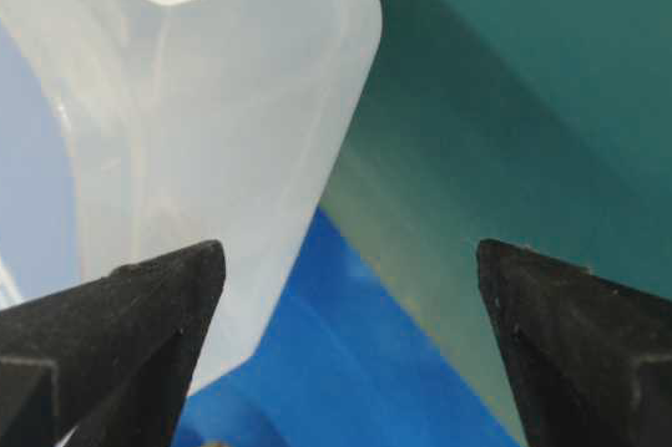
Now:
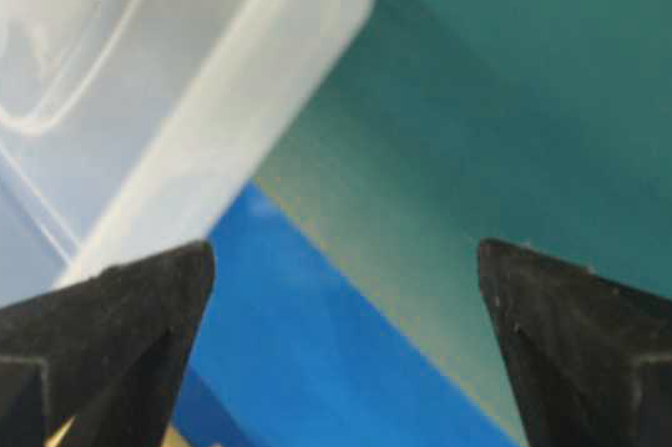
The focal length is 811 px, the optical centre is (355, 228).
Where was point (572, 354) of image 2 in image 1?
on the gripper
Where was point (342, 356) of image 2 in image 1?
[435, 438]
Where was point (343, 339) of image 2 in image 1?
[437, 420]
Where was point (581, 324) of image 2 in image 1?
on the gripper
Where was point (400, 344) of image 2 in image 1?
[495, 430]
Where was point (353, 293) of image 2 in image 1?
[449, 372]
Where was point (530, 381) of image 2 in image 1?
on the gripper
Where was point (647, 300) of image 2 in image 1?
on the gripper
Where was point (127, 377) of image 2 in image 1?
on the gripper
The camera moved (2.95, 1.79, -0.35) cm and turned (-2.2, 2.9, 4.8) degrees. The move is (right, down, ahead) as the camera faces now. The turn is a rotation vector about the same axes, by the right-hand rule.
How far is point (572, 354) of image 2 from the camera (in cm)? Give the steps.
Same point in image 1: it moves with the camera, so can't triangulate
Depth ≈ 10.8 cm
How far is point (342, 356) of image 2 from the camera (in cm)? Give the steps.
Same point in image 1: (435, 438)
Lens distortion: small
Corrected for the turn = (435, 438) rotated by (2.2, -2.9, -4.8) degrees = (409, 399)
Shift in x = 409 - 342 = 67 px
Pixels from centre = 409 - 355 = 54 px
Depth = (focal length · move right - pixels from centre · move ahead) / shift = (811 · 2.95 - 54 · (-0.35)) / 67 = (2392.45 - (-18.9)) / 67 = 2411.35 / 67 = 36.0 cm
